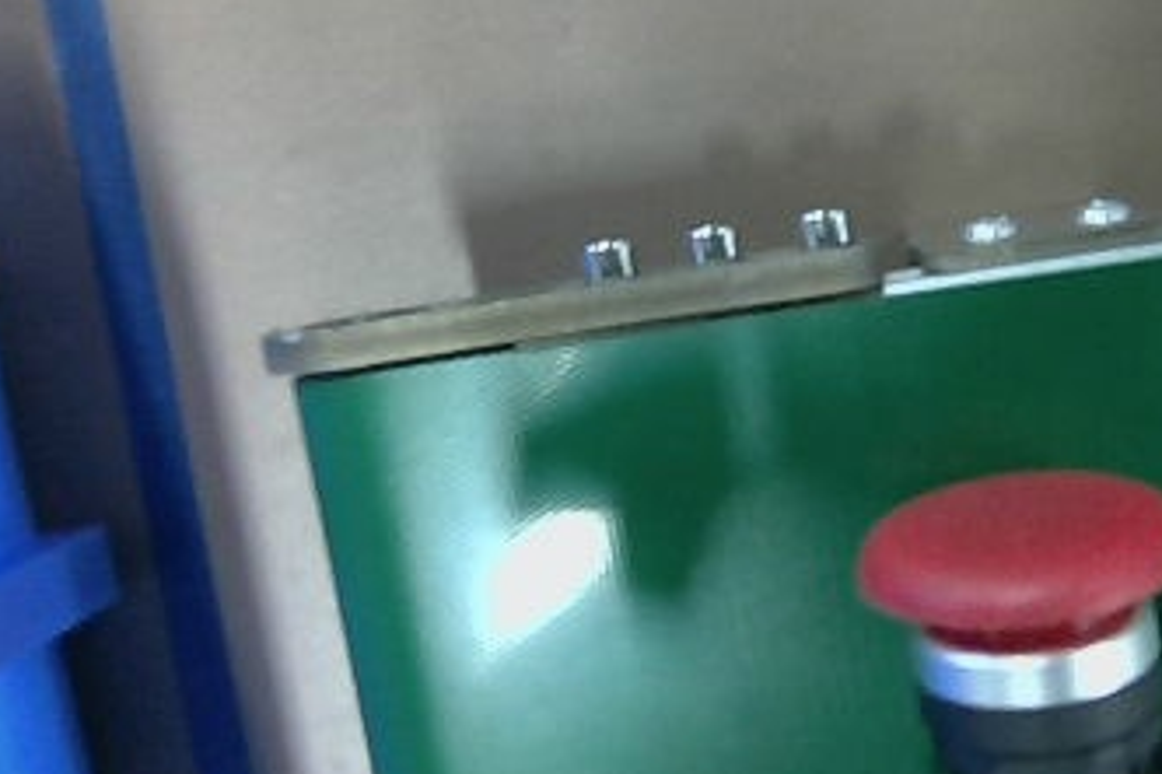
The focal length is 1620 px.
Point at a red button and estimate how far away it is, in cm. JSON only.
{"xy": [999, 565], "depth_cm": 20.1}
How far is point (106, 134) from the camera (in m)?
0.275
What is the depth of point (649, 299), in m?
0.207
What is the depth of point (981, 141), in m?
0.272
